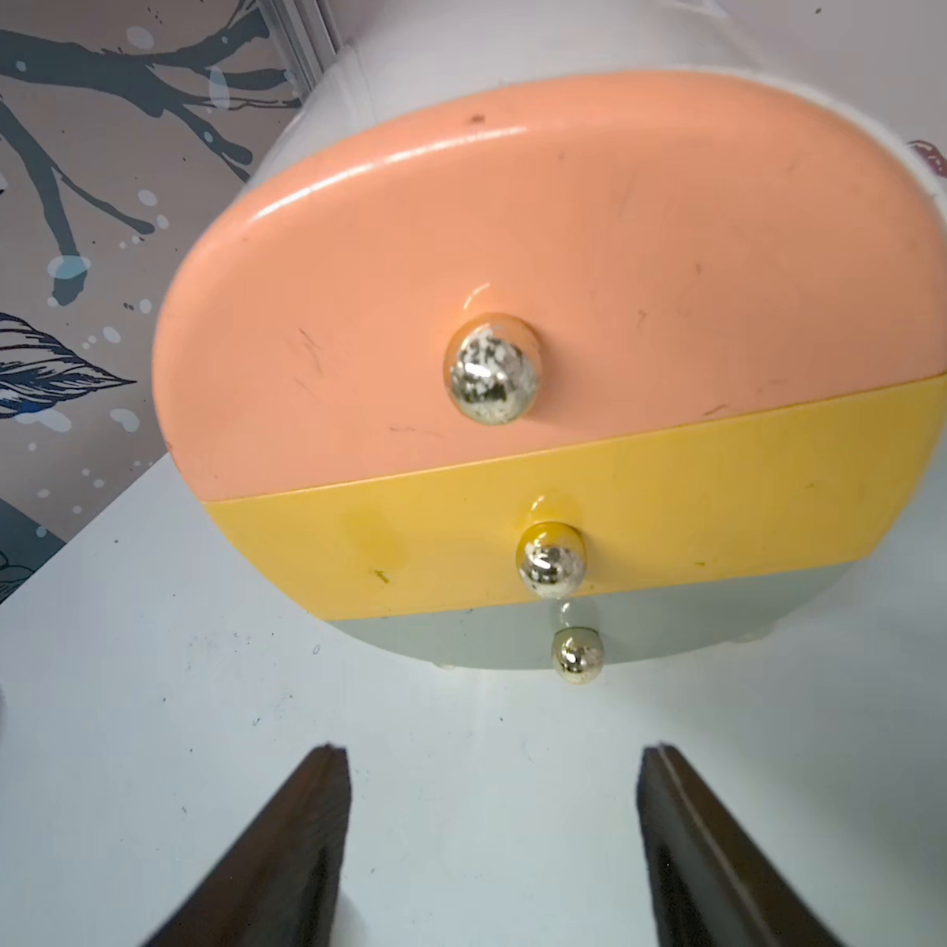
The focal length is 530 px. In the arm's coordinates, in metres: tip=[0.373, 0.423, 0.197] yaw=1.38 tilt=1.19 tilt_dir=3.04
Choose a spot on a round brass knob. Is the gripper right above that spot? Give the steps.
Round brass knob: pixel (577, 642)
Where the gripper would land: (582, 885)
Gap right in the image ≈ 0.013 m
Gap up in the image ≈ 0.066 m
Image right, in the arm's axes = (cos(yaw), sin(yaw)) = (cos(1.38), sin(1.38)) = (0.190, 0.982)
Image up, in the arm's axes = (-sin(yaw), cos(yaw)) = (-0.982, 0.190)
Move = gap right * image right + gap up * image up = 0.013 * (0.190, 0.982) + 0.066 * (-0.982, 0.190) = (-0.062, 0.025) m
Goal = tip + move = (0.373, 0.423) + (-0.062, 0.025) = (0.311, 0.448) m
Length of the move = sqrt((-0.062)^2 + 0.025^2) = 0.067 m
Lined up (within 0.02 m)? 0.067 >= 0.02, so no
